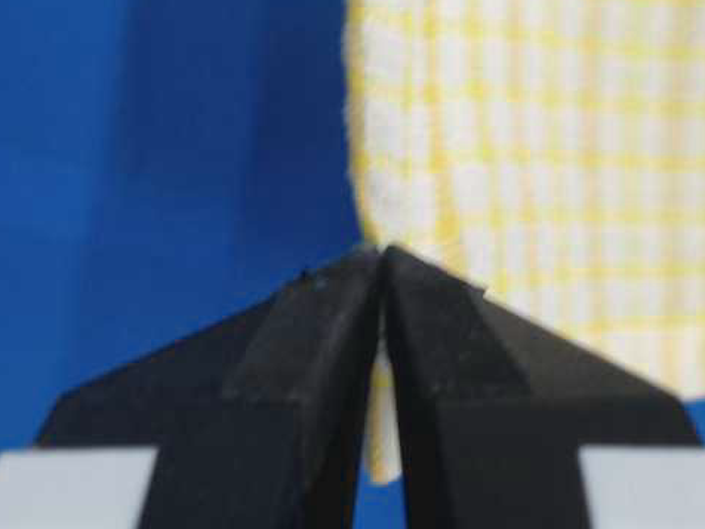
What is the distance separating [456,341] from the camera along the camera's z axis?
96 millimetres

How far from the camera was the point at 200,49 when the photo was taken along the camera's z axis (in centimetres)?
23.1

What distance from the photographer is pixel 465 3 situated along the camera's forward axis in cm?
21.3

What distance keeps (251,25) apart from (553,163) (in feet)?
0.27

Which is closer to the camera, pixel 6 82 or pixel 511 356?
pixel 511 356

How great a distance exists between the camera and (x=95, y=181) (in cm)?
23.4

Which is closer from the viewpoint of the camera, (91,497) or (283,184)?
(91,497)

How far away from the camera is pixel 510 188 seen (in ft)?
0.73

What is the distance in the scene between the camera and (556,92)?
22.7 cm

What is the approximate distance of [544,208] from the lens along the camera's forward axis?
22.9 cm

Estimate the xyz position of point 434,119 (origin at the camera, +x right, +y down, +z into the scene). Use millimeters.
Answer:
(19, -33, 213)

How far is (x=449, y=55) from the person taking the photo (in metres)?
0.21

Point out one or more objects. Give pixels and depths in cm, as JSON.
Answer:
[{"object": "towel", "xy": [581, 110], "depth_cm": 23.0}]

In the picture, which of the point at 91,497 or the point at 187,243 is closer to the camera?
the point at 91,497

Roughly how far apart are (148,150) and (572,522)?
18.6cm

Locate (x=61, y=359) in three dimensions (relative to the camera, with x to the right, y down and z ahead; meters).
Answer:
(-0.073, 0.024, 0.240)

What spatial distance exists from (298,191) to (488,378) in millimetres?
157

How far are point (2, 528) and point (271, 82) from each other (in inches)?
7.04
